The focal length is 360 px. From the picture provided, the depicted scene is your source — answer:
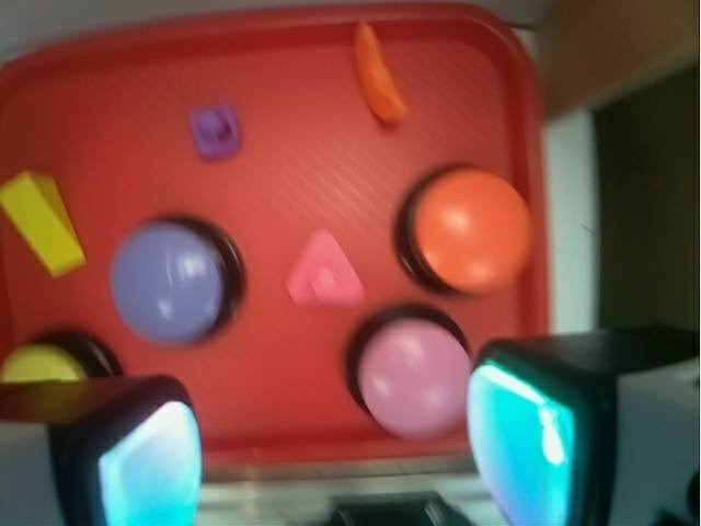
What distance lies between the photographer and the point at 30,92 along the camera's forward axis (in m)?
0.24

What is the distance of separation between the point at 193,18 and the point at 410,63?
0.15 meters

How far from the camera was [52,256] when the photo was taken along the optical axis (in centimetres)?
24.0

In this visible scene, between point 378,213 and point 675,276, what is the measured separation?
0.660 feet

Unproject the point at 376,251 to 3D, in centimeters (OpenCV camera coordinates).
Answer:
(3.0, -1.2, 24.8)

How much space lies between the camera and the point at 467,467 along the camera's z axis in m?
0.25

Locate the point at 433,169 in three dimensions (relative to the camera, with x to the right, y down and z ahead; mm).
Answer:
(69, -68, 246)

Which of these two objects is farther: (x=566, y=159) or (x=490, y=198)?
(x=566, y=159)

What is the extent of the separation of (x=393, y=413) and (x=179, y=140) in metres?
0.23

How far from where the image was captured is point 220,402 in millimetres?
254

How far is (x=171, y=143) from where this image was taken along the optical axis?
0.24m

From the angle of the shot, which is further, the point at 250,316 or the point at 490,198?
the point at 250,316

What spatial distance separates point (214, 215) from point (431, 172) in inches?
5.93

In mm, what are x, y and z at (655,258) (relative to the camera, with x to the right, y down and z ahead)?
(223, -7, 231)

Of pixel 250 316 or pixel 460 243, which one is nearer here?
pixel 460 243

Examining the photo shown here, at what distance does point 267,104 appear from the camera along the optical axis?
242 mm

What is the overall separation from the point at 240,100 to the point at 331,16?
8.1 cm

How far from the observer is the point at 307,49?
241 mm

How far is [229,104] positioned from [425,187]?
143mm

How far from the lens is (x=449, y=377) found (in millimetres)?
220

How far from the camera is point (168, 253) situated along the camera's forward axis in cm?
21.4
